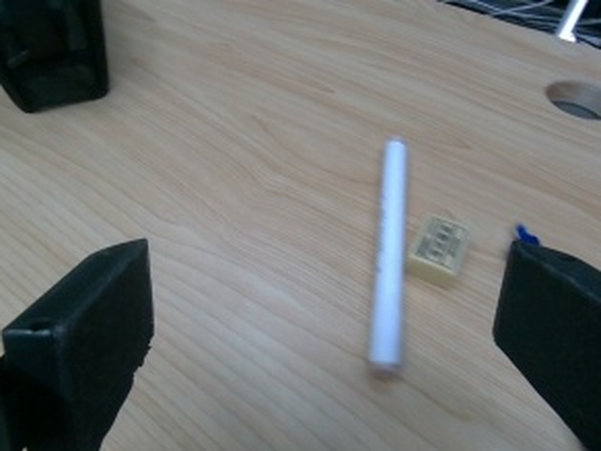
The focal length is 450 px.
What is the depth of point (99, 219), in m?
0.230
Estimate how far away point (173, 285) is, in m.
0.205
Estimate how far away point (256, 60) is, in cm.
33.5
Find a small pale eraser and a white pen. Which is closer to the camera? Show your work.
Small pale eraser: pixel (435, 254), depth: about 20.3 cm
White pen: pixel (387, 324), depth: about 18.1 cm
Comparison: 18.1 < 20.3
Answer: white pen
